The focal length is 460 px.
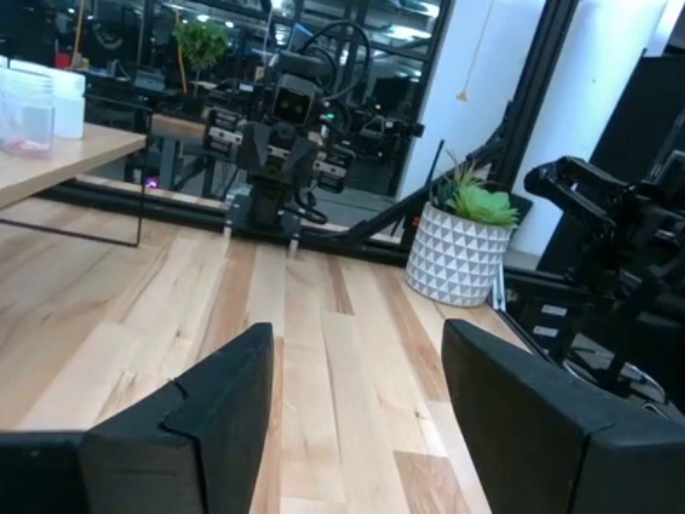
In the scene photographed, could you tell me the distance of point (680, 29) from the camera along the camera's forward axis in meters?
2.507

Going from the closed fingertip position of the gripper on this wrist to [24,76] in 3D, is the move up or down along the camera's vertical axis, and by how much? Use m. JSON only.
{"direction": "up", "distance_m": 0.158}

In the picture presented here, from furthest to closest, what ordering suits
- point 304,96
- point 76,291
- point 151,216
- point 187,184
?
point 187,184 > point 151,216 > point 304,96 > point 76,291

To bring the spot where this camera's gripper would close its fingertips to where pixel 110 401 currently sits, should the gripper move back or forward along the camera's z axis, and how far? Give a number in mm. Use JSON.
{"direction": "forward", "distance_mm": 219}

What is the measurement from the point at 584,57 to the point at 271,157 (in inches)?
117.39

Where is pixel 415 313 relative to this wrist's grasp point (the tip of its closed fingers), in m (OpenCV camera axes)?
(0.094, 0.055, 0.516)

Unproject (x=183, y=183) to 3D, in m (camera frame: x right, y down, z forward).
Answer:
(-0.750, -0.345, 2.132)

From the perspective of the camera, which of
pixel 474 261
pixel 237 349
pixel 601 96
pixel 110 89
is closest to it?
pixel 237 349

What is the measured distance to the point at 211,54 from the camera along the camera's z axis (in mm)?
2562

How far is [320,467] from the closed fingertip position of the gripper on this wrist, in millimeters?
250

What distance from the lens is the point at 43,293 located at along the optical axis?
442 millimetres

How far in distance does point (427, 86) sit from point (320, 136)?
3070mm

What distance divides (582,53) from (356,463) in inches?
127.94

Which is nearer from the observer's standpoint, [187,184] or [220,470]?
[220,470]

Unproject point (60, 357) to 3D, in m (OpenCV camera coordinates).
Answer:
(-0.230, 0.082, 0.360)

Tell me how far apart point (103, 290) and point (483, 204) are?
1.621ft

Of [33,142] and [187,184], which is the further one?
[187,184]

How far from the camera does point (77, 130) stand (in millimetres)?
451

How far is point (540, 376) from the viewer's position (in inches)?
3.05

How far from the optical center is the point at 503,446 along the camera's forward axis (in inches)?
3.14

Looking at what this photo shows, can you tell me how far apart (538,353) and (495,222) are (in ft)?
0.599

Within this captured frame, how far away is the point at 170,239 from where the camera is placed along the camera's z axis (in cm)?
65.6

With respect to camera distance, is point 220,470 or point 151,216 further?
point 151,216

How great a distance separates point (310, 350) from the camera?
0.468 m

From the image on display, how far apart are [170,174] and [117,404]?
5.792 feet

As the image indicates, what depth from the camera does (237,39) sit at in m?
2.789

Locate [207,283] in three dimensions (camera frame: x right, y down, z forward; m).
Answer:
(-0.165, 0.032, 0.555)
